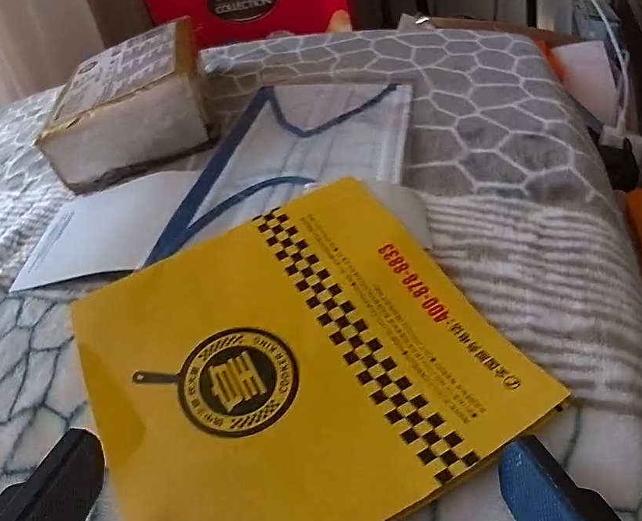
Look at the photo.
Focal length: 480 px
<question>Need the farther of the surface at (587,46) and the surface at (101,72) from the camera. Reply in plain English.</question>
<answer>The surface at (587,46) is further.</answer>
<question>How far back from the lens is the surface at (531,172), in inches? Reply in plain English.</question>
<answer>The camera is 7.8 inches from the surface at (531,172).</answer>
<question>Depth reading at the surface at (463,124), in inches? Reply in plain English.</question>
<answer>Maybe 9.3 inches.</answer>
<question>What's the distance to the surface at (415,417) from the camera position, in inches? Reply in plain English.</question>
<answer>The camera is 4.8 inches from the surface at (415,417).</answer>
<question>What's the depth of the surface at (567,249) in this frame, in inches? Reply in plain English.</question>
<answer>6.4 inches from the camera.</answer>
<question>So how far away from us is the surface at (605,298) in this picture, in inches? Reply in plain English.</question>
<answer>About 5.6 inches.</answer>
